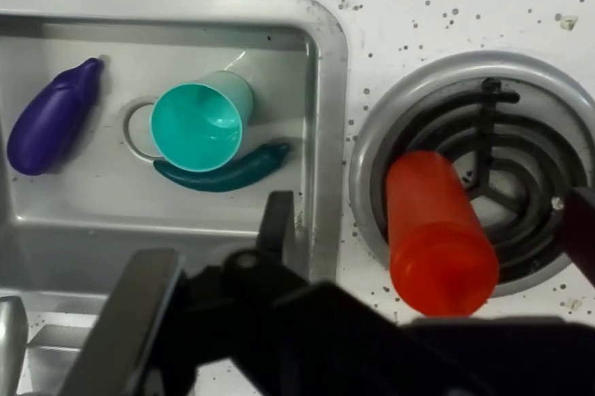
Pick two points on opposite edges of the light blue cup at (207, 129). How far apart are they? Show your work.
Physical span: about 4.7 cm
Endpoints: (189, 82), (221, 165)
Apparent span = sqrt((221 - 189)^2 + (165 - 82)^2) = 89 px
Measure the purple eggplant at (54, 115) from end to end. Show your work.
Physical span: about 8.1 cm
Endpoints: (22, 173), (84, 62)
Apparent span = sqrt((84 - 22)^2 + (173 - 62)^2) = 127 px
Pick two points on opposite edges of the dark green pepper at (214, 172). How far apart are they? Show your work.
Physical span: about 7.7 cm
Endpoints: (168, 179), (282, 162)
Apparent span = sqrt((282 - 168)^2 + (179 - 162)^2) = 115 px
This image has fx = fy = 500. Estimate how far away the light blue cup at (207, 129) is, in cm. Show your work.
Distance from the camera = focal length * physical span / apparent span = 500 * 4.7 / 89 = 26.4 cm
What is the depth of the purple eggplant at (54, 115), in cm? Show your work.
Distance from the camera = focal length * physical span / apparent span = 500 * 8.1 / 127 = 31.9 cm
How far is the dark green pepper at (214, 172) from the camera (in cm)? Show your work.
Distance from the camera = focal length * physical span / apparent span = 500 * 7.7 / 115 = 33.5 cm
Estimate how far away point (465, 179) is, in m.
0.25
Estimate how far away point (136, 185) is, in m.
0.35
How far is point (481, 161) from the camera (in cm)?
24.4
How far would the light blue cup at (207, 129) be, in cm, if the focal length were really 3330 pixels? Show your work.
Distance from the camera = focal length * physical span / apparent span = 3330 * 4.7 / 89 = 175.9 cm
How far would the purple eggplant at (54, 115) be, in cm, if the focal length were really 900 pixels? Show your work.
Distance from the camera = focal length * physical span / apparent span = 900 * 8.1 / 127 = 57.4 cm
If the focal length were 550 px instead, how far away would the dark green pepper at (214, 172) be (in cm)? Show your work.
Distance from the camera = focal length * physical span / apparent span = 550 * 7.7 / 115 = 36.8 cm
